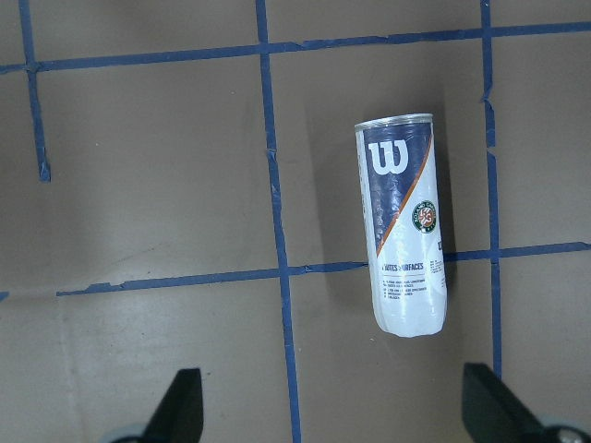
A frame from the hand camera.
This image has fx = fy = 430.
Along where the gripper points, the separation between its tips and the can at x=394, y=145 is 0.246 m.
Relative to my fingers, the can is on my right.
In the eye-in-hand camera, the up/down gap between the gripper's aim and the can is 0.107 m up.
